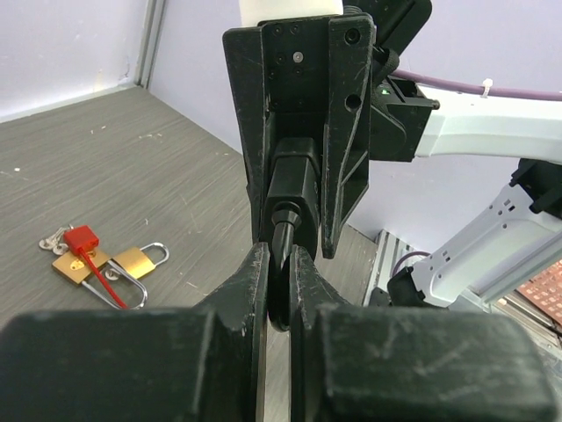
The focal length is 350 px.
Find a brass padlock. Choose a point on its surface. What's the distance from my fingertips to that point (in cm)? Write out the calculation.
Where the fingertips would meet: at (275, 251), depth ≈ 14.9 cm
Brass padlock: at (133, 259), depth ≈ 49.1 cm
Ahead = object depth − fingertip depth = 49.1 − 14.9 = 34.2 cm
Right of the fingertips ≈ -20.8 cm
Down from the fingertips ≈ 5.1 cm
Straight-line distance = √(ahead² + right² + down²) = √(34.2² + (-20.8)² + 5.1²) = 40.4 cm
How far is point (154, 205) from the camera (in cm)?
60.1
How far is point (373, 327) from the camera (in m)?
0.034
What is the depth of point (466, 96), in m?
0.313
